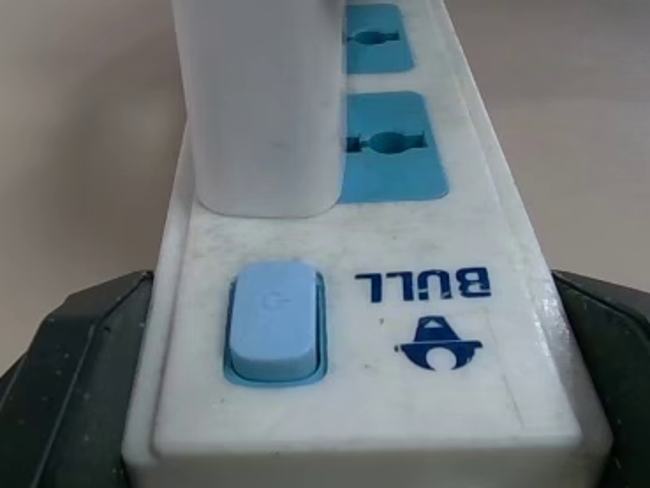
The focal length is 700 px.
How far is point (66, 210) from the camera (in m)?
0.161
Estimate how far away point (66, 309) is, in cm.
8.6
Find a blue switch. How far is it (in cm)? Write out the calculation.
Pixel: (275, 323)
Edge pixels: (228, 322), (323, 322)
Size in the image = 323 − 228 = 95 px
Actual size ≈ 1.2 cm
Distance = focal length × actual size / size in the image = 700 × 1.2 / 95 = 8.8 cm
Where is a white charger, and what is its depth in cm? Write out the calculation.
Pixel: (254, 32)
Edge pixels: (175, 24), (342, 26)
Size in the image = √((342 − 175)² + (26 − 24)²) = 167 px
Actual size ≈ 2.1 cm
Distance = focal length × actual size / size in the image = 700 × 2.1 / 167 = 8.8 cm
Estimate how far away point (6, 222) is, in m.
0.157
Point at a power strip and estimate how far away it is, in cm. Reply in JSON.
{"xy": [421, 351], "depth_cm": 8.8}
